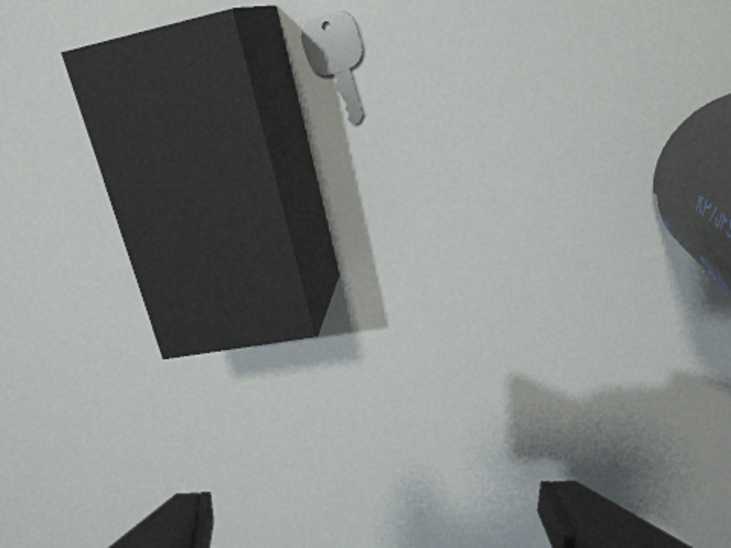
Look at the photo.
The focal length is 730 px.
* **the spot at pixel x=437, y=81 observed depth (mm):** 321
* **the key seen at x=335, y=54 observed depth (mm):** 317
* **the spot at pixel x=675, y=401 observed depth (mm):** 365
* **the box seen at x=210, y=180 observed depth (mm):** 271
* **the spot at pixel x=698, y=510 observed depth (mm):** 385
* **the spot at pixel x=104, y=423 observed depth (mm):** 403
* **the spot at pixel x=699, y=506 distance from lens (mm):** 384
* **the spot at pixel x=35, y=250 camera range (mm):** 368
